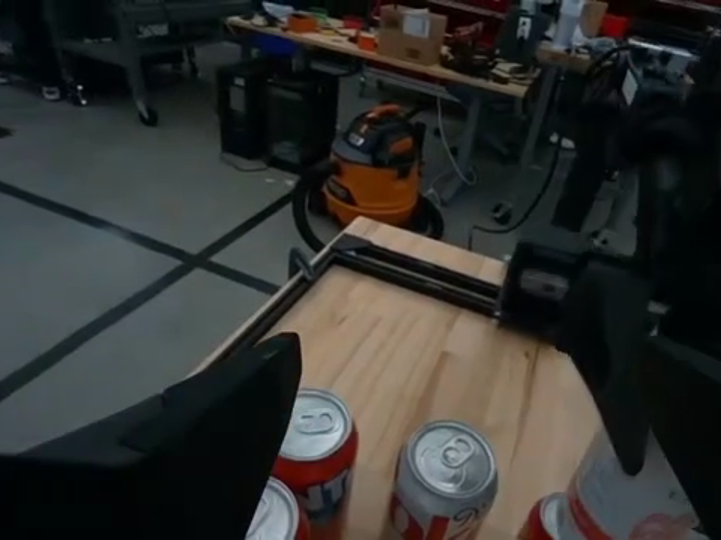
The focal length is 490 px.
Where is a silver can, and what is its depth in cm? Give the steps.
Pixel: (446, 474)
Opposite edges: (395, 480), (496, 480)
Size in pixels = 496 − 395 = 101 px
Actual size ≈ 6.0 cm
Distance = focal length × actual size ÷ size in pixels = 490 × 6.0 ÷ 101 = 29.1 cm
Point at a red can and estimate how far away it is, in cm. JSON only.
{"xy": [320, 444], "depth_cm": 28.6}
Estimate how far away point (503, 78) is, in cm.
260.5
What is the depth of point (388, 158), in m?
2.31
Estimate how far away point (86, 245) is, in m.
2.08
